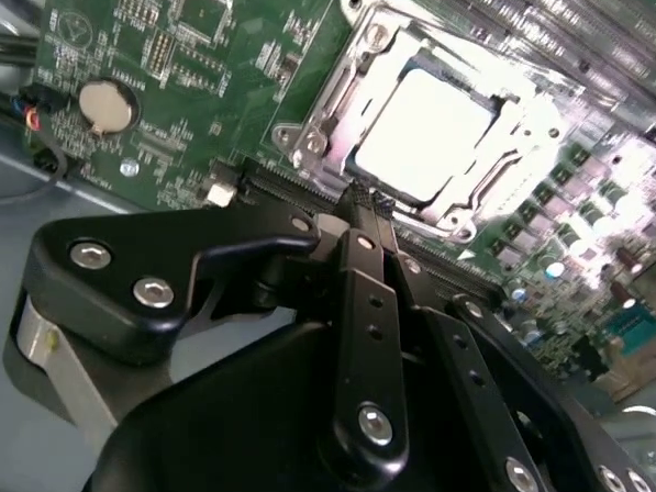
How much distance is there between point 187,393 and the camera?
0.06m

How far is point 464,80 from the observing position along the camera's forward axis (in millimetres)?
161

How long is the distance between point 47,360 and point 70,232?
22 millimetres

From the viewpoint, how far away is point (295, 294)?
0.11 meters

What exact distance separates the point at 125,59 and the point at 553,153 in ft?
0.57

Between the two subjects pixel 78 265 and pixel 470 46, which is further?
pixel 470 46

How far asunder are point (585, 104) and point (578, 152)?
0.066 ft

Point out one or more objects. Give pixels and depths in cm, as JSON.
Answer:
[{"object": "cpu", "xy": [423, 135], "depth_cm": 16.8}, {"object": "motherboard socket", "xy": [309, 146], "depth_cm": 17.5}]

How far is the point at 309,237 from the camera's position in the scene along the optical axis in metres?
0.11

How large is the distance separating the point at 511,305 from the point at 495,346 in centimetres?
11.6

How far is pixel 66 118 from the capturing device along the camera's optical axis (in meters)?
0.18

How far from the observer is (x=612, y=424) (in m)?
0.20

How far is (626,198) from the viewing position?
0.18 meters

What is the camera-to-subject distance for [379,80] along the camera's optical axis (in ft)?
0.52

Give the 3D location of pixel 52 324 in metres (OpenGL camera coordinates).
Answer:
(-0.045, -0.013, -0.071)

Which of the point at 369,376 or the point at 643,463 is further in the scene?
the point at 643,463

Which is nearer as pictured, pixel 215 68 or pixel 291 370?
pixel 291 370

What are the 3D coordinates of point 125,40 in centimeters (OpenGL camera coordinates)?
(-7.5, 7.7, -16.0)
